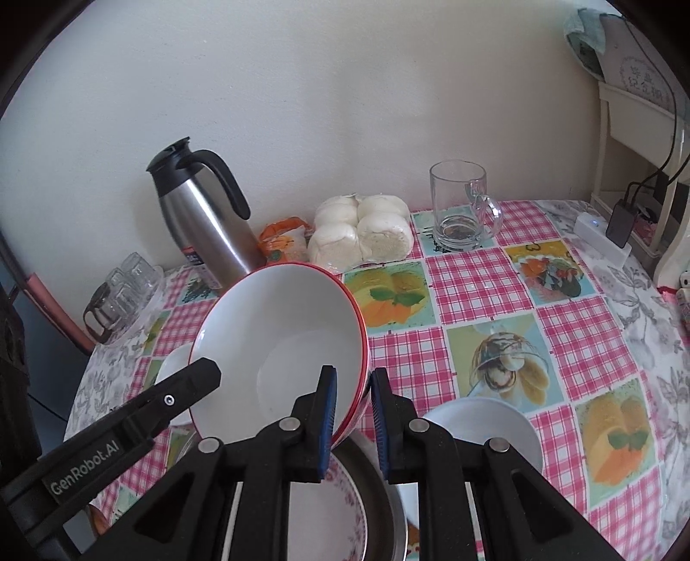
(1) What distance is there between the spot at (554, 160) and the spot at (305, 200)?
[1] 21.0 inches
[2] 39.3 inches
Solution: [1]
(2) Measure the spot at (439, 432) to the spot at (515, 221), straight line.
[1] 10.0 inches
[2] 3.5 inches
[3] 5.9 inches
[4] 17.0 inches
Solution: [4]
(3) Out of the spot at (439, 432) and the spot at (535, 328), which is closer in?
[1] the spot at (439, 432)
[2] the spot at (535, 328)
Solution: [1]
(4) Looking at this photo, would you say the spot at (554, 160) is nearer to the camera than the spot at (386, 364)?
[1] Yes
[2] No
Solution: [2]
(5) Camera-to-spot at (305, 200) range?
[1] 19.2 inches
[2] 32.9 inches
Solution: [1]
(6) Distance, the spot at (191, 155) to the spot at (386, 364)?
[1] 40.9 inches
[2] 9.2 inches
[3] 15.1 inches
[4] 24.9 inches
Solution: [3]
(7) Compare the depth of the spot at (515, 221) and the spot at (191, 155); which is closer to the camera?
[1] the spot at (191, 155)
[2] the spot at (515, 221)
Solution: [1]
